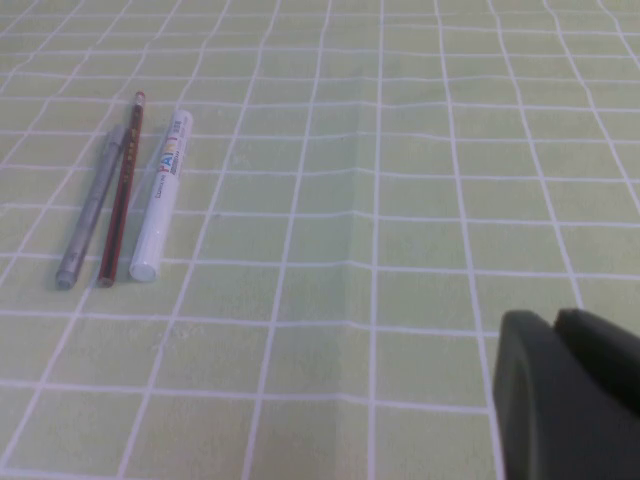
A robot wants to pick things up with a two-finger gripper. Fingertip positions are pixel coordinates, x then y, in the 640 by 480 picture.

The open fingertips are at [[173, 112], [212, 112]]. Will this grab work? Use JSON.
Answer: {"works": false, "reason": "misses"}

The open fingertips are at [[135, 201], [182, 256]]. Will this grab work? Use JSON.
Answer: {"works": false, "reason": "slips"}

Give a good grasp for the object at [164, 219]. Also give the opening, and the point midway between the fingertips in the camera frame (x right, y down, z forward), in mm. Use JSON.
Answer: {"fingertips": [[138, 190], [198, 188]], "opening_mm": 35, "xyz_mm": [-85, -34, 358]}

